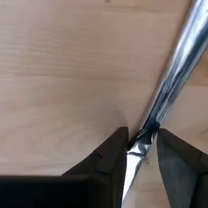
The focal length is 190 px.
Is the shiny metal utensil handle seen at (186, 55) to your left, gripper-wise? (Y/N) N.
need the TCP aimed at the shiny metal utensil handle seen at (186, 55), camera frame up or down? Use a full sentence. From the wrist cam's viewpoint, getting the tool on the shiny metal utensil handle seen at (186, 55) means going up.
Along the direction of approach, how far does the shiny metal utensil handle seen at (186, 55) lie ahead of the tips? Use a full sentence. The approach-axis offset between the TCP and the shiny metal utensil handle seen at (186, 55) is 0.2 inches.
